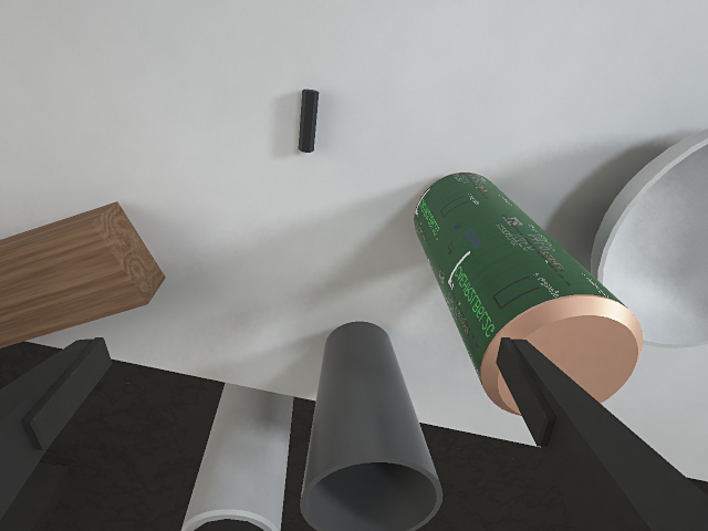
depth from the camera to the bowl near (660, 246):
26.3 cm
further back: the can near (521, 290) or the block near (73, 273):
the block
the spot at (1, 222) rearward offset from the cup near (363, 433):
4.2 cm
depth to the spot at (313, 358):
30.0 cm
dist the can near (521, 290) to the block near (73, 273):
22.5 cm
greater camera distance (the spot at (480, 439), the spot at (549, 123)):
the spot at (480, 439)
